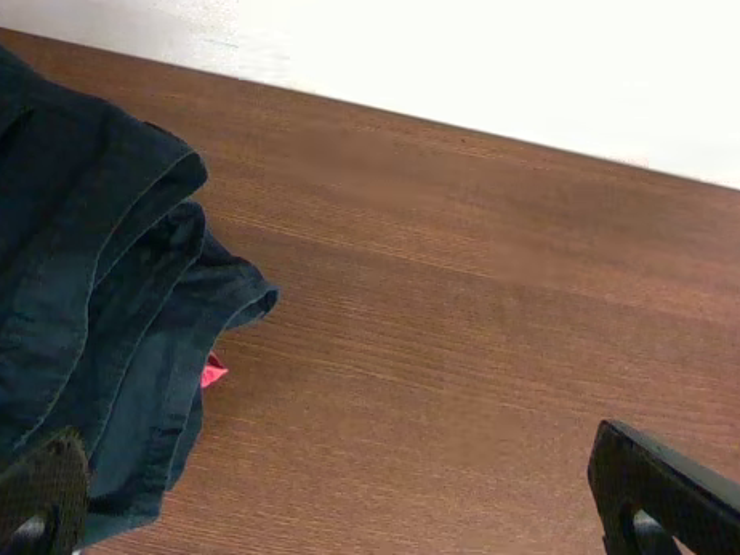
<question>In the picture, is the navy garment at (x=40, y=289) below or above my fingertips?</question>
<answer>In the picture, the navy garment at (x=40, y=289) is above the fingertips.</answer>
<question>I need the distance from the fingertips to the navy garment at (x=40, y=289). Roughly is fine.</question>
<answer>My estimate: 19 cm.</answer>
